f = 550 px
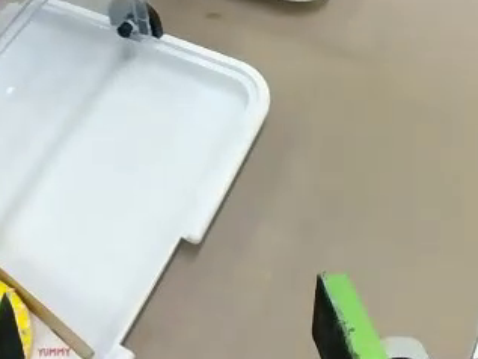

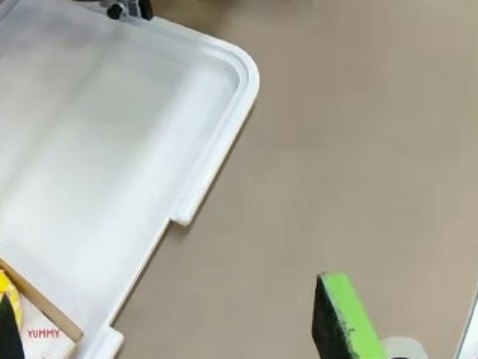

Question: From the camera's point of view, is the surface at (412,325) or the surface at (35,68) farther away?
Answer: My answer is the surface at (35,68).

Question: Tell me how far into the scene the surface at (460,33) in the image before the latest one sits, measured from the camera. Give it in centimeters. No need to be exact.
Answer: 58 cm or so.

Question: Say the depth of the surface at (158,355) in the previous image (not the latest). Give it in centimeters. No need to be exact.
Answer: The depth is 41 cm.

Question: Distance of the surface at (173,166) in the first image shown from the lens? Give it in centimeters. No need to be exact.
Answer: About 48 cm.

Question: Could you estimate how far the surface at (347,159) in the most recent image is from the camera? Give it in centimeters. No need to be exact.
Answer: Roughly 49 cm from the viewpoint.

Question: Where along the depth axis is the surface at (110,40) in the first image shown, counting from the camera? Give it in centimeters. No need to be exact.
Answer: Estimated at 54 cm.

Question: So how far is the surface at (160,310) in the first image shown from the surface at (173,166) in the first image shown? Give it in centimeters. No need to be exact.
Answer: It's about 13 cm.

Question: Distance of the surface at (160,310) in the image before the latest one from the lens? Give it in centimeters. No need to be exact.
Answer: It's roughly 43 cm from the lens.

